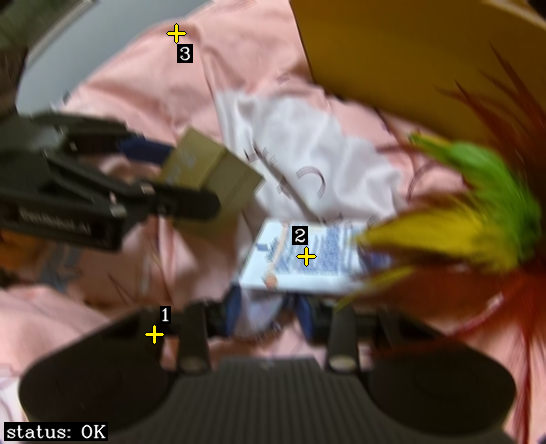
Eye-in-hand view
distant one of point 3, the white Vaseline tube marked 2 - Point 3.
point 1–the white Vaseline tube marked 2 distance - 77 mm.
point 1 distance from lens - 69 mm.
